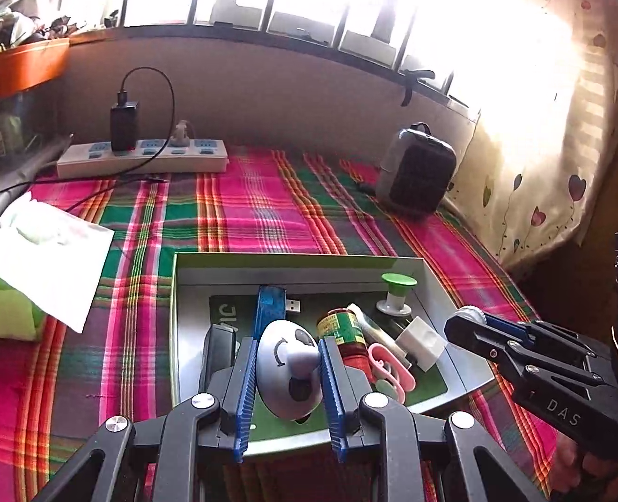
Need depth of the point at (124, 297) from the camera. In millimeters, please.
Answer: roughly 194 millimeters
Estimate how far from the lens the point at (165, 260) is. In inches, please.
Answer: roughly 9.2 inches
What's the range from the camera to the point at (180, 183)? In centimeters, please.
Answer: roughly 34.0 centimeters
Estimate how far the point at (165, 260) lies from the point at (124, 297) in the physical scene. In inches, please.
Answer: roughly 2.1 inches
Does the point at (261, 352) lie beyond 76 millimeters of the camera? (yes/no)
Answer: yes
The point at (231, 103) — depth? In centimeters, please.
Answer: roughly 48.4 centimeters
